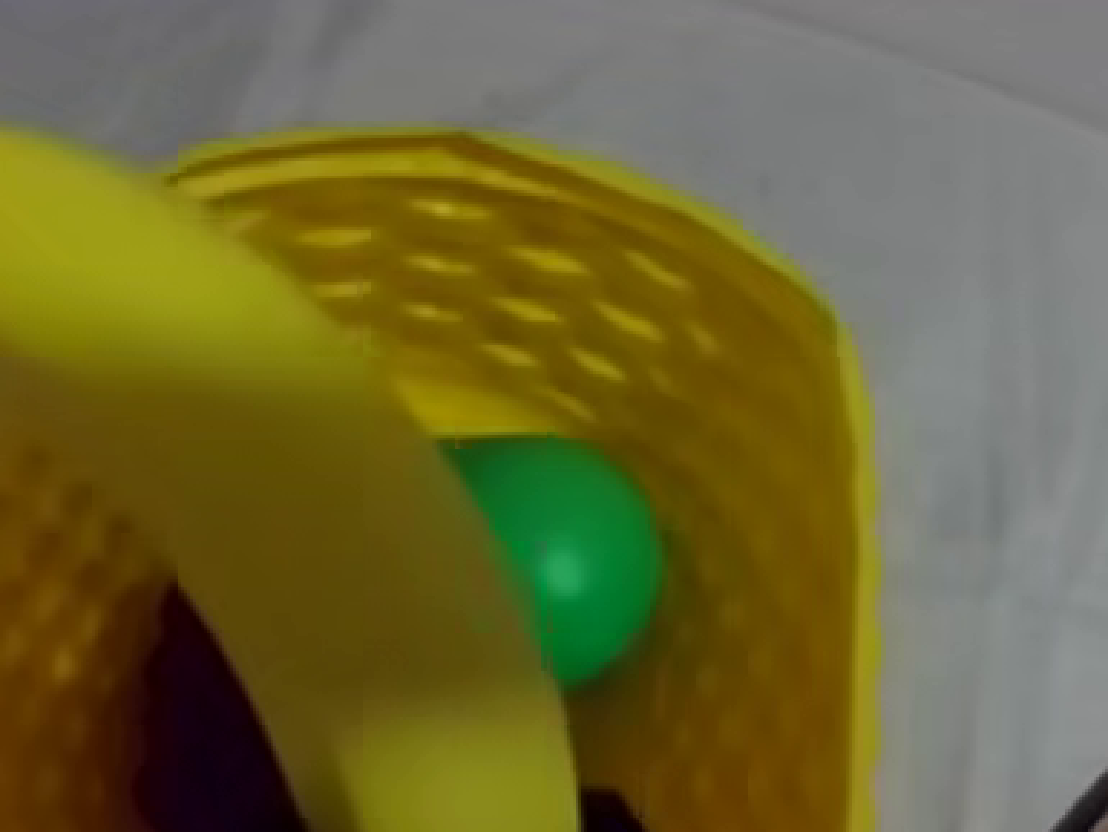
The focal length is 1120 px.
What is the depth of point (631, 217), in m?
0.259
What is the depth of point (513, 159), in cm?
25.1
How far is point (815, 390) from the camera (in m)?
0.246
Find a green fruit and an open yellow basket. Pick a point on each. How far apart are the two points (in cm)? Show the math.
Green fruit: at (579, 551), depth: about 27.4 cm
Open yellow basket: at (720, 395), depth: about 27.8 cm
Gap in the image plane: about 5.5 cm
Depth gap = 27.8 - 27.4 = 0.4 cm
Total distance = sqrt(gap in the image plane^2 + depth gap^2) = sqrt(5.5^2 + 0.4^2) = 5.5 cm
